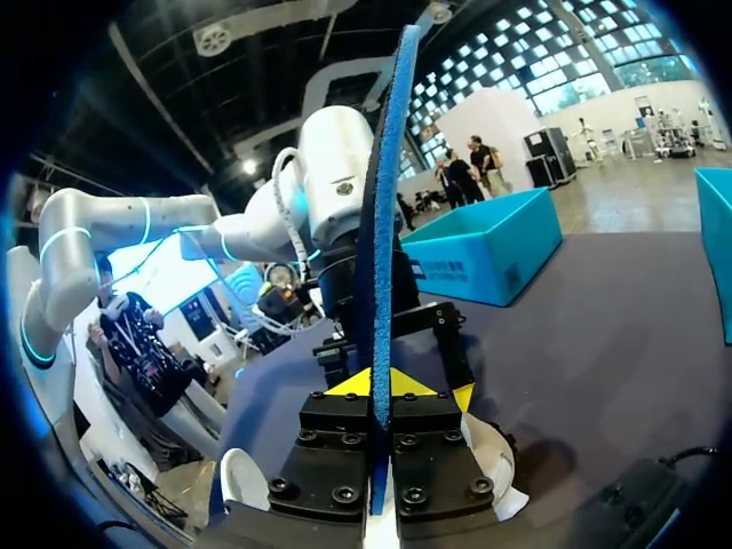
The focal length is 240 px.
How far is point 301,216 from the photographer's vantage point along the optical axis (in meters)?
0.25

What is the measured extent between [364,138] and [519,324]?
13.48 inches

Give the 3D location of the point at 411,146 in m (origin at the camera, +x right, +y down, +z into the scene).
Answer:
(0.893, -4.174, 6.624)

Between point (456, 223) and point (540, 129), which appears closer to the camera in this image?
point (456, 223)

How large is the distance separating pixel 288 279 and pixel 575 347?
3.39m

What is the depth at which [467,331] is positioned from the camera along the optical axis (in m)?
0.39

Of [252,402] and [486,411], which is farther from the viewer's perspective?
[252,402]

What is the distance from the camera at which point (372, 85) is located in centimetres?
479.4

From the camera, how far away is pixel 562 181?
4008 millimetres

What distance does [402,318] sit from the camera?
7.94 inches

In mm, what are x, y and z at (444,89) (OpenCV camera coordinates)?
(1656, -5124, 4778)

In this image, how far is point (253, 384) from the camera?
1.928ft

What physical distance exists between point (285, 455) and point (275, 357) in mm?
490

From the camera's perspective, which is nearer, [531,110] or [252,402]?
[252,402]

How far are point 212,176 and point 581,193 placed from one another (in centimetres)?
854.7

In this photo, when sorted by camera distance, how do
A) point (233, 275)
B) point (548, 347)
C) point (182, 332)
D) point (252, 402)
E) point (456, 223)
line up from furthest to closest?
point (182, 332), point (233, 275), point (456, 223), point (252, 402), point (548, 347)

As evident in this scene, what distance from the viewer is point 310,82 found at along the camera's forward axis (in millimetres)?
3851

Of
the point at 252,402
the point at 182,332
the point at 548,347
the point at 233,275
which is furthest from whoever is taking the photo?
the point at 182,332

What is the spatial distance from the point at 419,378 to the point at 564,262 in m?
0.38

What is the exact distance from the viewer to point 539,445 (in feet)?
0.50

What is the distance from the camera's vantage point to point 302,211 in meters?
0.25

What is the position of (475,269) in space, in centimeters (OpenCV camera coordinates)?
(16.8, -2.2, 41.4)

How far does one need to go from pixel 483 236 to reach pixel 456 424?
339 mm
